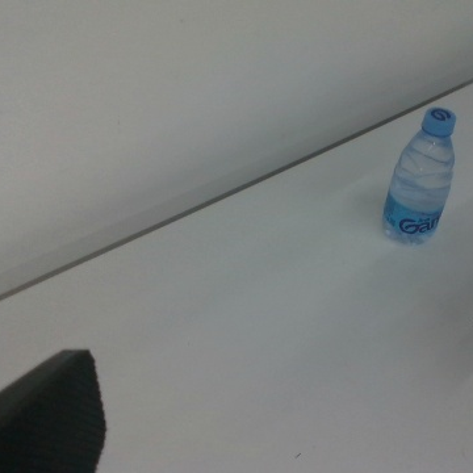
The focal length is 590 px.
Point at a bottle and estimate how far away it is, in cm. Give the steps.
Pixel: (421, 183)
Endpoints: (396, 168), (449, 183)
Size in pixels = √((449 − 396)² + (183 − 168)²) = 55 px
Physical size ≈ 5.8 cm
Depth = focal length × physical size ÷ size in pixels = 590 × 5.8 ÷ 55 = 62.2 cm
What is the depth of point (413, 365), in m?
0.583
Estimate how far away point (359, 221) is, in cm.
71.2
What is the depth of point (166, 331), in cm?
60.4
